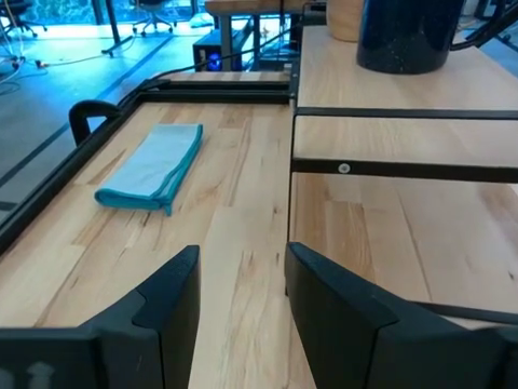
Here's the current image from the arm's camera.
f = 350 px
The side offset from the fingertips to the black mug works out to 7.0 inches right.
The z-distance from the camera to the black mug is 12.9 inches.
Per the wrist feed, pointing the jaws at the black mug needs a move up.
